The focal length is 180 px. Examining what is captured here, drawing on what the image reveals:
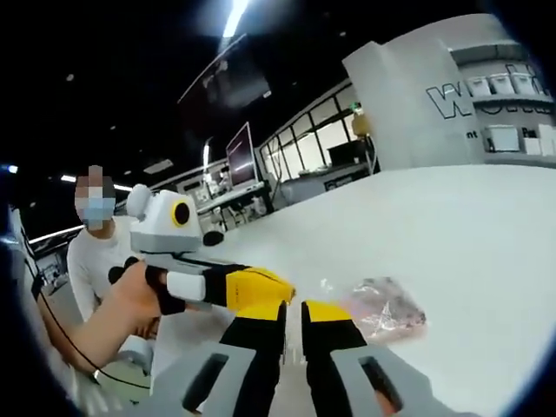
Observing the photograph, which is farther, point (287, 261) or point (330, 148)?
point (330, 148)

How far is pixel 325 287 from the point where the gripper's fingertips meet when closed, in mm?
93

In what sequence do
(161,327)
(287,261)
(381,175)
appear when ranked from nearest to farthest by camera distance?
(161,327)
(287,261)
(381,175)

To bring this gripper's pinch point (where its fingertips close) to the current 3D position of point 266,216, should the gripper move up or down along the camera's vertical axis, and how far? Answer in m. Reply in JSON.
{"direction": "up", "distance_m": 0.054}

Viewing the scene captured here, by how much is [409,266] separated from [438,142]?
8.489 feet

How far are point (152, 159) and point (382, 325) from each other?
5385mm

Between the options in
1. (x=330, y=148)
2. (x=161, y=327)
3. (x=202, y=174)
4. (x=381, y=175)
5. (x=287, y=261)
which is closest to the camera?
(x=161, y=327)

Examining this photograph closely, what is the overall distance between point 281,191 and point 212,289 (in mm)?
2745

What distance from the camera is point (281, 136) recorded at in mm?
5124

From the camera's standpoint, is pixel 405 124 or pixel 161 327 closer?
pixel 161 327

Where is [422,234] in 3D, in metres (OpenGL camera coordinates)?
(0.215, -0.028, -0.237)

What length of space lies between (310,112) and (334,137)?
955 millimetres

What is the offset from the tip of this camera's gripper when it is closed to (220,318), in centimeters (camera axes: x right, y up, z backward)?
(-9.8, -7.5, -6.9)

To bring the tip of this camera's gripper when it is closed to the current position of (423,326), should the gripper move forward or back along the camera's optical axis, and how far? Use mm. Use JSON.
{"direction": "back", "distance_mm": 27}

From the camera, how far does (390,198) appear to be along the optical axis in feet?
1.53

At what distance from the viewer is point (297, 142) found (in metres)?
4.71

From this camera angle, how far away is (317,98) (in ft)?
11.64

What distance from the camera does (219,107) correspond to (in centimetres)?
64.5

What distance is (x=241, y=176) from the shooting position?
30.72 inches

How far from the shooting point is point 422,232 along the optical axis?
240 millimetres

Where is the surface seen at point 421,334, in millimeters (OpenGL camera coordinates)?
(107, -95, -95)

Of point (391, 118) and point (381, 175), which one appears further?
point (391, 118)

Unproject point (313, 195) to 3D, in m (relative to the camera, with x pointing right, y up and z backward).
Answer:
(0.329, 0.285, -2.417)

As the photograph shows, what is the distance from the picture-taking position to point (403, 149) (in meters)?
2.10

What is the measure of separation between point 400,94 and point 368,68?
0.62 metres

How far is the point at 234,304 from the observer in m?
0.12

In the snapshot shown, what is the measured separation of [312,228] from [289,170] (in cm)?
509.9
